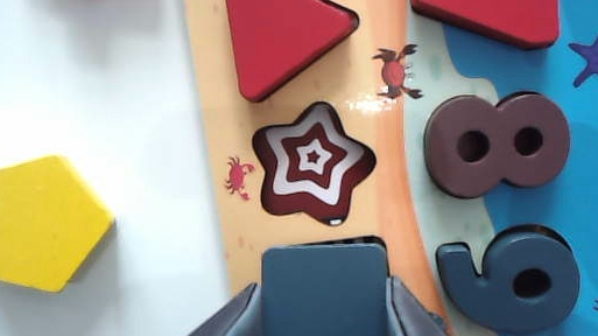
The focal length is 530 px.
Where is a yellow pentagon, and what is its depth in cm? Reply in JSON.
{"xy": [40, 221], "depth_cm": 13.2}
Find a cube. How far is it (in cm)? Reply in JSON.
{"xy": [324, 309], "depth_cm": 13.1}
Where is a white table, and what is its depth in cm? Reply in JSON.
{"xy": [104, 98], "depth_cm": 14.4}
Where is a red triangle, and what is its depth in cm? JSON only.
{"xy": [278, 25], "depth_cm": 13.7}
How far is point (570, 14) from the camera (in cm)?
14.4
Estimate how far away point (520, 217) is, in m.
0.151
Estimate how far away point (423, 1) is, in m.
0.137
